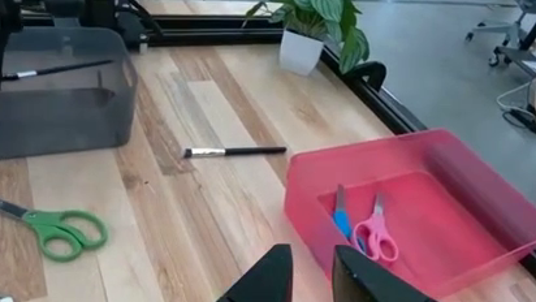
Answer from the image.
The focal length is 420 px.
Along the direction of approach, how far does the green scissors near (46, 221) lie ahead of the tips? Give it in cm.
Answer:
26.2
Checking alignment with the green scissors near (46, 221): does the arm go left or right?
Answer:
left
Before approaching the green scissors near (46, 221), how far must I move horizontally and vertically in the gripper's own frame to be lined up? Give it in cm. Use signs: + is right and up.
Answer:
-22.4, -11.1
